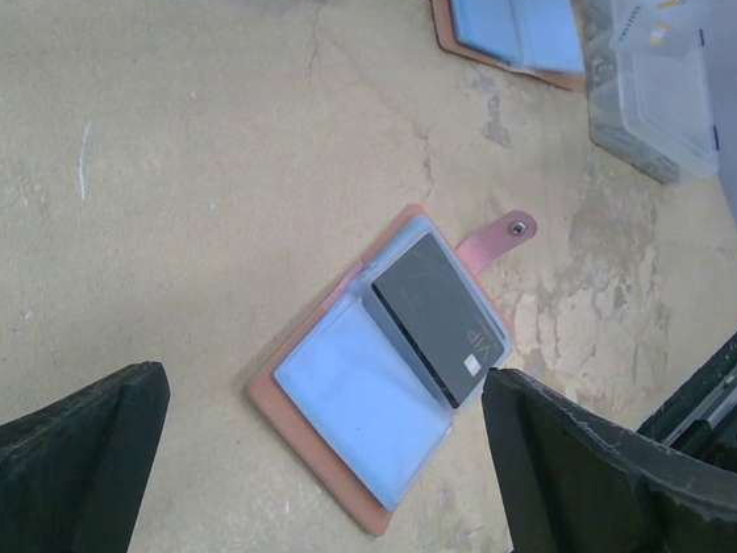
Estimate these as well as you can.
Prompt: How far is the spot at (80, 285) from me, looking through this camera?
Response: I'd say 22.6 cm.

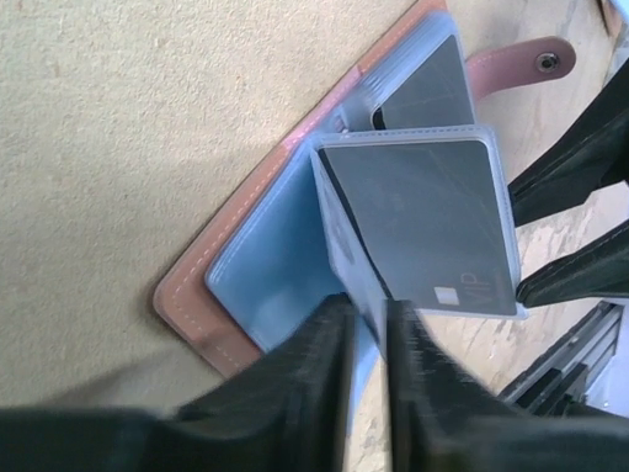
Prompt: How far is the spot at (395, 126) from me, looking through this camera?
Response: I'd say 17.9 cm.

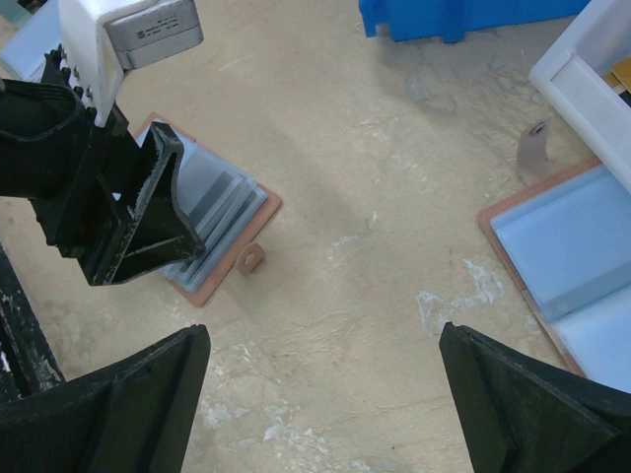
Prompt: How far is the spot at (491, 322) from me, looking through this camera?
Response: I'd say 26.6 cm.

